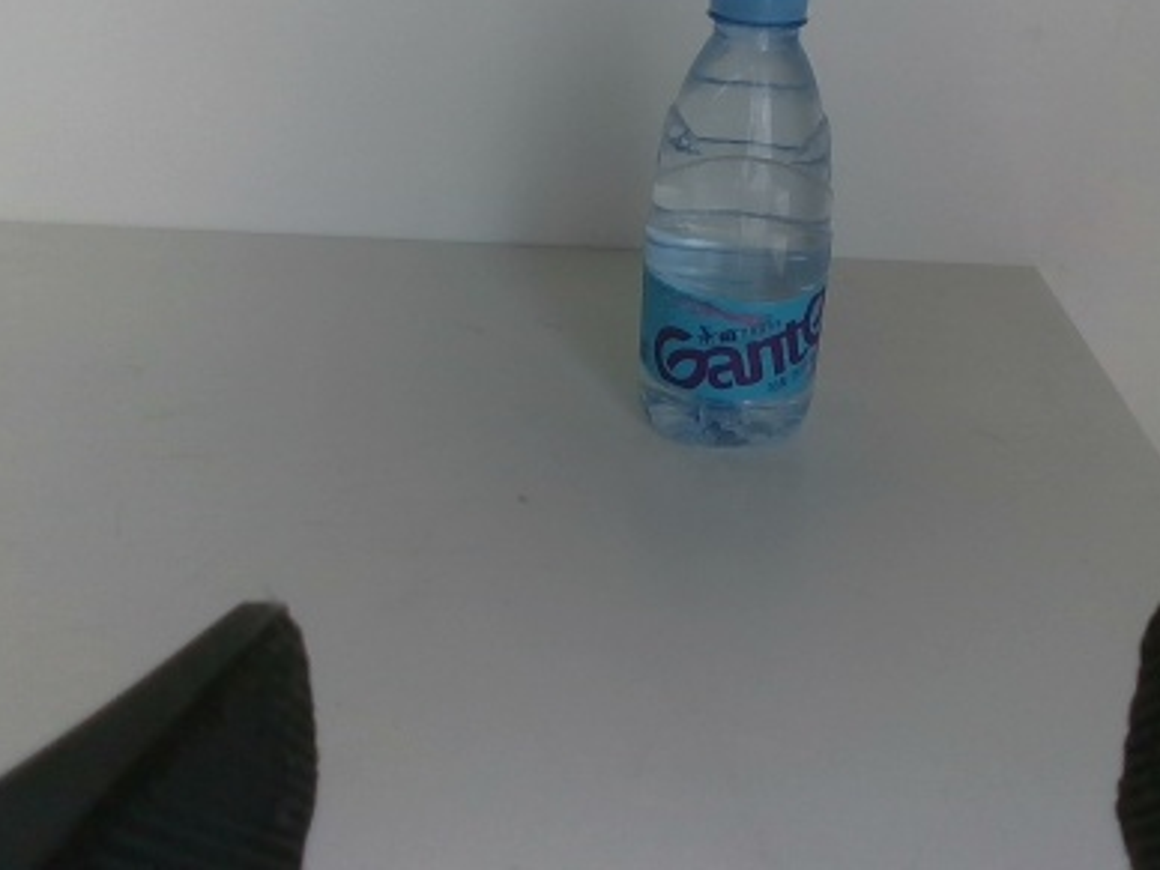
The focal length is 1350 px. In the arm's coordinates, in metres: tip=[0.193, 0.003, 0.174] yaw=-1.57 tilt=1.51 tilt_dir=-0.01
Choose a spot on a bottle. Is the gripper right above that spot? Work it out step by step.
Bottle: at (739, 192)
Going straight down, the gripper lands: below the picture
Error right in the picture ≈ 0.027 m
Error up in the picture ≈ 0.353 m
Picture right, in the arm's axes = (cos(yaw), sin(yaw)) = (cos(-1.57), sin(-1.57)) = (0.001, -1.000)
Picture up, in the arm's axes = (-sin(yaw), cos(yaw)) = (1.000, 0.001)
Move = error right × picture right + error up × picture up = 0.027 × (0.001, -1.000) + 0.353 × (1.000, 0.001) = (0.353, -0.027) m
Target = tip + move = (0.193, 0.003) + (0.353, -0.027) = (0.546, -0.024) m
Length of the move = √(0.353² + (-0.027)²) = 0.354 m
Lined up (within 0.02 m)? 0.354 ≥ 0.02, so no
